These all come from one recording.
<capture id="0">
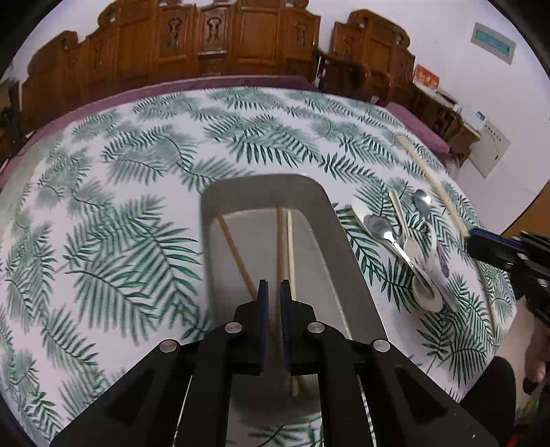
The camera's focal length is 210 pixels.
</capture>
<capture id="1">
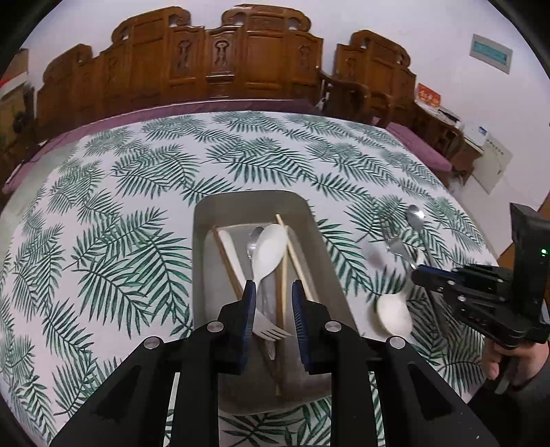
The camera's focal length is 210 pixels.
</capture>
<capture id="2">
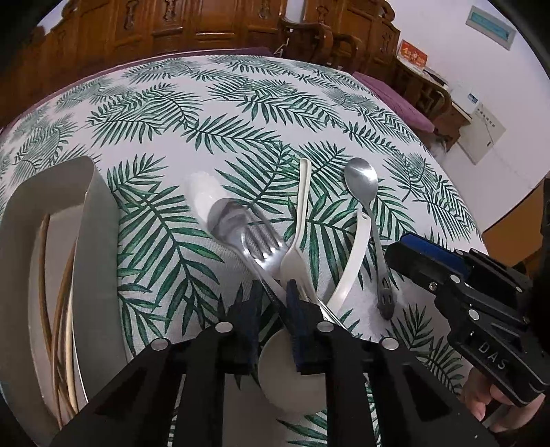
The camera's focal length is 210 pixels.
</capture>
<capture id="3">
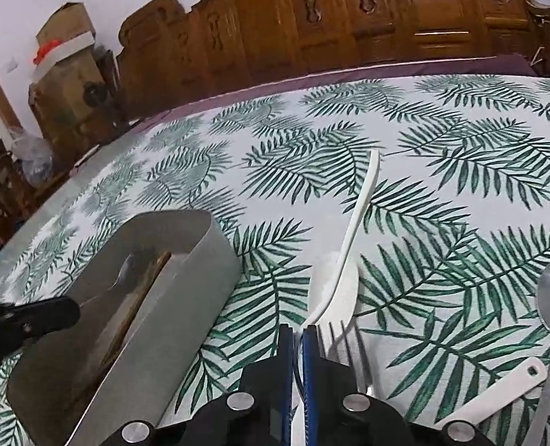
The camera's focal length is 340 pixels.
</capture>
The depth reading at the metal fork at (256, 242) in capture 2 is 0.152 meters.
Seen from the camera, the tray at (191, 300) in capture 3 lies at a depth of 0.213 meters.
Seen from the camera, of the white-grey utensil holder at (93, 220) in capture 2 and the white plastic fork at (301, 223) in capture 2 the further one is the white plastic fork.
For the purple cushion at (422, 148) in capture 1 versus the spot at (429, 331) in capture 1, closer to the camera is the spot at (429, 331) in capture 1.
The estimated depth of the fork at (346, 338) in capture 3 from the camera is 0.186 meters.
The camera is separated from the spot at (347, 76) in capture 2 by 0.463 meters.
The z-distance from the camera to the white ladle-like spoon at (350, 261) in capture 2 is 0.146 meters.
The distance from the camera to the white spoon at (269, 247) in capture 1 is 0.225 meters.
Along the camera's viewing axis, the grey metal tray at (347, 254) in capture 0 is 0.182 meters out.
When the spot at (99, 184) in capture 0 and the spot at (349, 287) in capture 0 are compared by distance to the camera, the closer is the spot at (349, 287) in capture 0.
